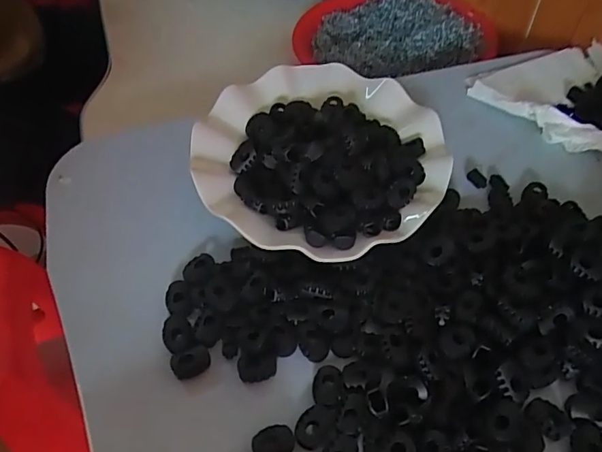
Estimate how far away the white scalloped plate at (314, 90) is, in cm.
35.2
